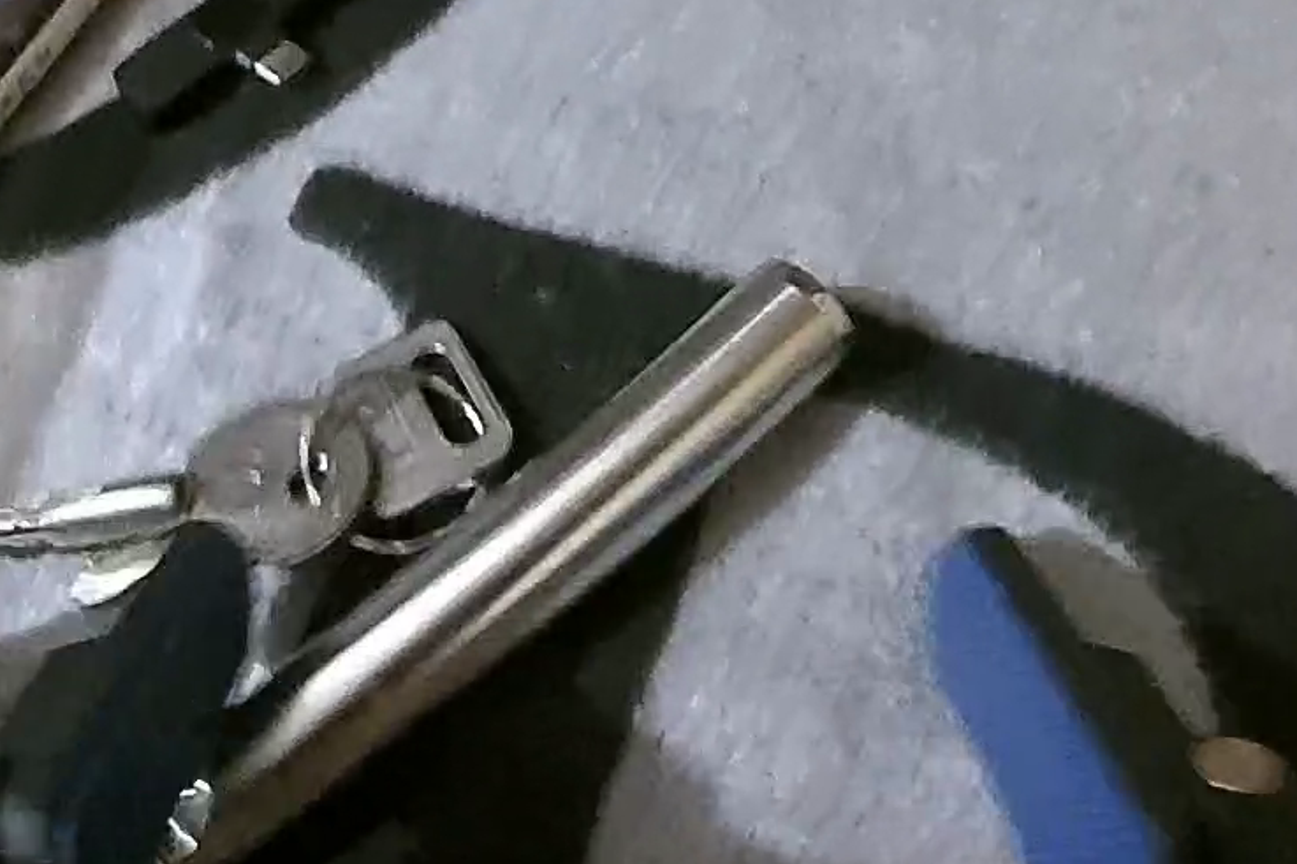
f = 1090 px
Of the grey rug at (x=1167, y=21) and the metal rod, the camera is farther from the grey rug.
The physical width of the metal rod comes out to 14 millimeters.
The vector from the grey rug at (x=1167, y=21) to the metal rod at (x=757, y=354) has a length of 104 millimeters.
